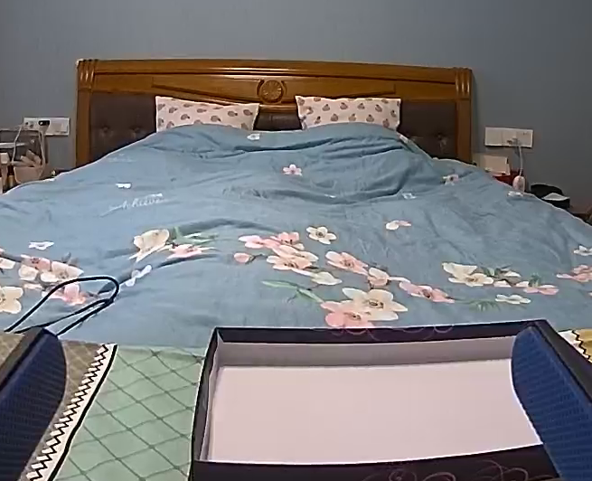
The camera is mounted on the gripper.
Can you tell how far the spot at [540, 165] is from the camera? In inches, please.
Maybe 101.7 in.
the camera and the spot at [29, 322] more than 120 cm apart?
no
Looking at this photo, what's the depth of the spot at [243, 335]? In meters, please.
Looks like 0.470 m.
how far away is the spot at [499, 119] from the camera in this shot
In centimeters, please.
Estimated at 252.3 cm.
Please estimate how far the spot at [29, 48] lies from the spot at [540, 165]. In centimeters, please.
Best guess: 262.0 cm.
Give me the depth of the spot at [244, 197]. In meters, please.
1.360 m from the camera.
